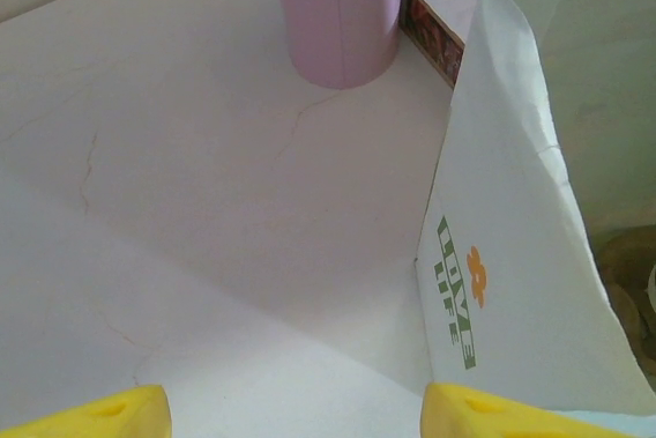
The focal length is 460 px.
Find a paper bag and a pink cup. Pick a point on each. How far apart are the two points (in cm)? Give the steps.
Paper bag: pixel (542, 319), depth ≈ 13.3 cm
Pink cup: pixel (341, 5), depth ≈ 34.4 cm
Gap in the image plane ≈ 20.4 cm
Depth gap = 34.4 − 13.3 = 21.1 cm
Distance = √(gap in the image plane² + depth gap²) = √(20.4² + 21.1²) = 29.3 cm
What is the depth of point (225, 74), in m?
0.458
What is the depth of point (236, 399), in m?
0.339
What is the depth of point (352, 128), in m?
0.410
